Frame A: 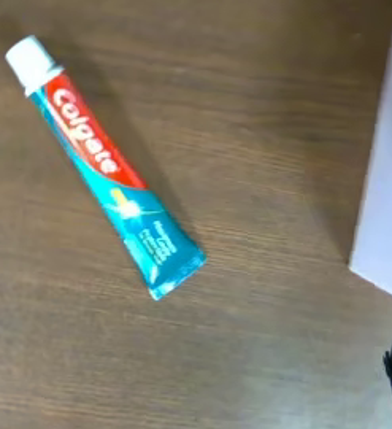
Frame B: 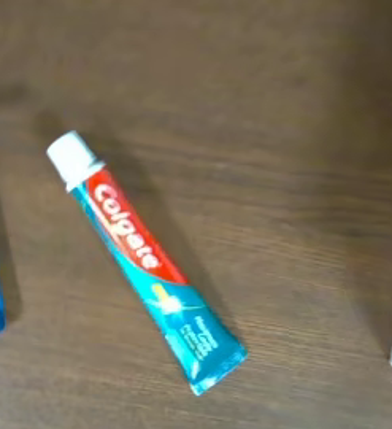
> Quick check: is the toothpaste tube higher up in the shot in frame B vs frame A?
no
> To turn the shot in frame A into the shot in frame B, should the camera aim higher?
yes
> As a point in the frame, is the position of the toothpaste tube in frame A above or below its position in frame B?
above
